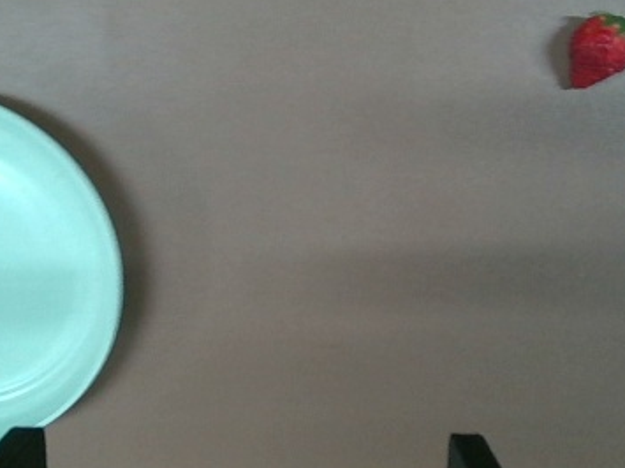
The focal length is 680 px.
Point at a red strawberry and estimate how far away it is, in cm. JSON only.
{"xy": [604, 43], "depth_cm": 33.2}
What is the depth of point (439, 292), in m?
0.38
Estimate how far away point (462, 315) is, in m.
0.39
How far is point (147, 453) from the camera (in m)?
0.40
